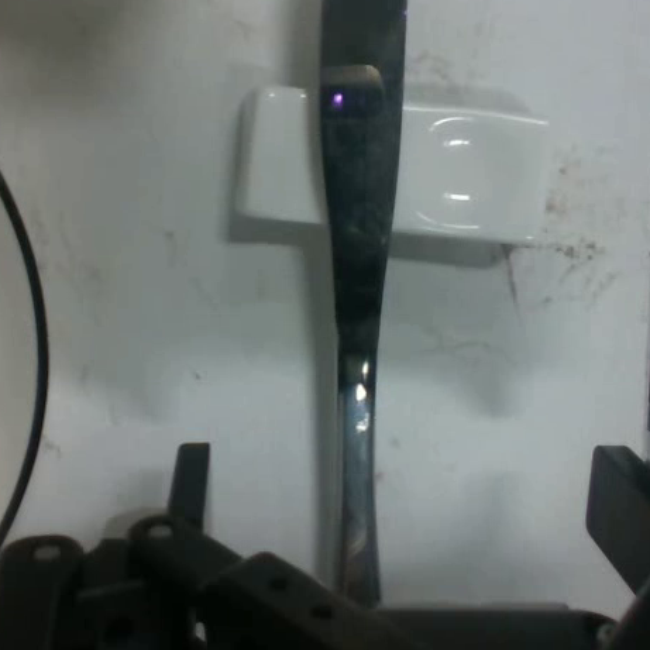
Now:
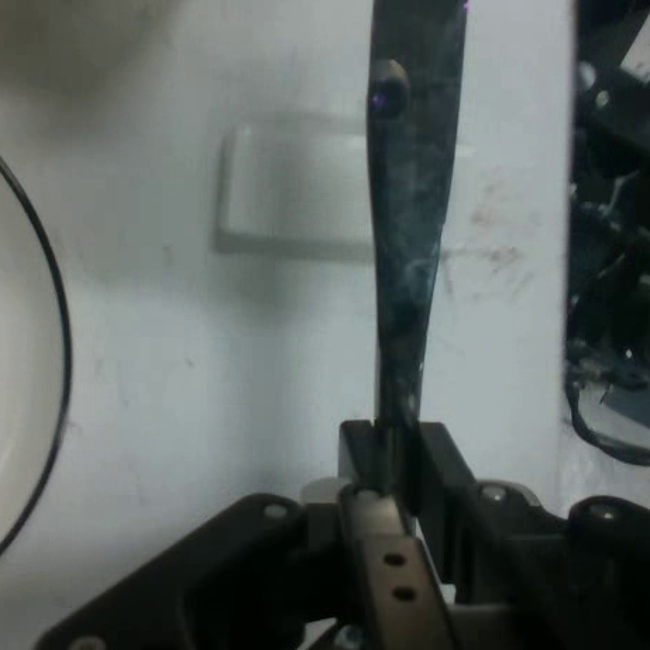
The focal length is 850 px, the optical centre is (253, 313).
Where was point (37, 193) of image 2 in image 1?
[13, 166]
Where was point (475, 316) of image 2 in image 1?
[544, 325]
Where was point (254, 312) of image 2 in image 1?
[275, 315]
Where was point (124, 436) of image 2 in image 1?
[115, 463]
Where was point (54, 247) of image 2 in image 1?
[33, 232]
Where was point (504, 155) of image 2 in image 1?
[584, 129]
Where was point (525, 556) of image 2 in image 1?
on the gripper
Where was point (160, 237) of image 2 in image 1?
[162, 222]
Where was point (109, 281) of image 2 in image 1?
[100, 274]
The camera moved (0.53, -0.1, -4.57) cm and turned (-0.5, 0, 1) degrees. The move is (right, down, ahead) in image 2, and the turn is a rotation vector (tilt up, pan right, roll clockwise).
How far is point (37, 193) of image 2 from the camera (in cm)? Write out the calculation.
Same point in image 1: (13, 166)
Lens distortion: small
With the camera's turn undone = (13, 166) rotated by (0.5, 0, -1) degrees = (10, 163)
Shift in y = 163 - 193 = -30 px
Pixels from centre = 163 - 313 = -150 px
Depth = (focal length * move down - pixels from centre * move ahead) / shift = (850 * (-0.1) - (-150) * (-4.57)) / (-30) = (-85 - 685.5) / (-30) = -770.5 / (-30) = 25.7 cm
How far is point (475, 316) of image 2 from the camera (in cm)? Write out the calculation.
Same point in image 1: (544, 325)
Lens distortion: small
With the camera's turn undone = (544, 325) rotated by (0.5, 0, -1) degrees = (544, 313)
Shift in x = 544 - 475 = 69 px
Pixels from centre = 544 - 253 = 291 px
Depth = (focal length * move right - pixels from centre * move ahead) / shift = (850 * 0.53 - 291 * (-4.57)) / 69 = (450.5 - (-1329.87)) / 69 = 1780.37 / 69 = 25.8 cm
